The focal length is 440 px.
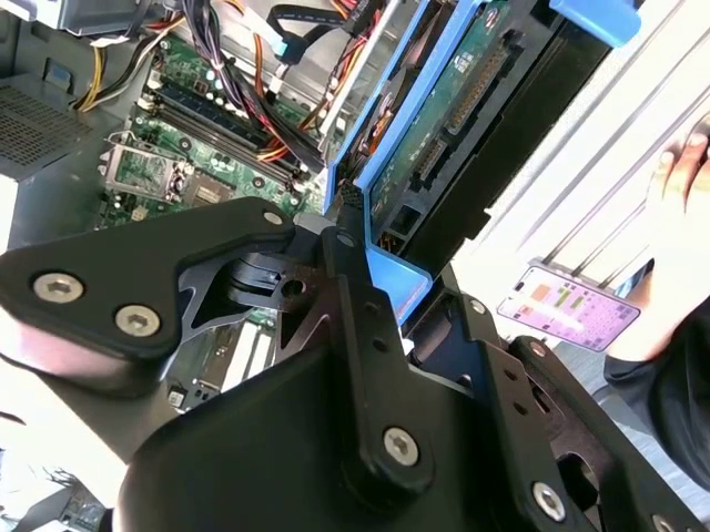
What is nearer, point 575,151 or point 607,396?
point 575,151

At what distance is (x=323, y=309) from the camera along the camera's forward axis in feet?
0.313

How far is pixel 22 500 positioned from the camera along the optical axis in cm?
194.2

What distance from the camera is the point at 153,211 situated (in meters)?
0.446

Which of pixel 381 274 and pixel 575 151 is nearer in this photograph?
pixel 381 274

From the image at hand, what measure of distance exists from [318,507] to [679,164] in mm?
478

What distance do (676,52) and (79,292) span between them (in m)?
0.482

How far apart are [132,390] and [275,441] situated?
0.023 meters

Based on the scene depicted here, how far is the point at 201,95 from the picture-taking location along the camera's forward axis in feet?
1.252

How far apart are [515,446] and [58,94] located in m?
0.463

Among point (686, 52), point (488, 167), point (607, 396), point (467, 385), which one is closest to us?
point (467, 385)

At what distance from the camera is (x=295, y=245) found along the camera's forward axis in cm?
11.3

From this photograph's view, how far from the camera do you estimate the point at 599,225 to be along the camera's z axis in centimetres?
46.1

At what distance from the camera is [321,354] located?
0.082m

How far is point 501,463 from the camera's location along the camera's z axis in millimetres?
70

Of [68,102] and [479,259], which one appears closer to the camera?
[68,102]

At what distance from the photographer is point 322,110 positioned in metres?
0.341

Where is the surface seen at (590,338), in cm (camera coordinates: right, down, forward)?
(29.0, 9.1, 53.3)

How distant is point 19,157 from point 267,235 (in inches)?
11.64

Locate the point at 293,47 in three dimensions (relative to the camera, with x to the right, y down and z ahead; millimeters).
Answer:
(-29, -107, 216)

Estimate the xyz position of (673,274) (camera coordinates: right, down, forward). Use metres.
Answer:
(0.362, 0.012, 0.491)

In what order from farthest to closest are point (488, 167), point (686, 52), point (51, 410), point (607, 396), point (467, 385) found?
point (607, 396)
point (686, 52)
point (488, 167)
point (467, 385)
point (51, 410)

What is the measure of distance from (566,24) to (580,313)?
47.8 cm
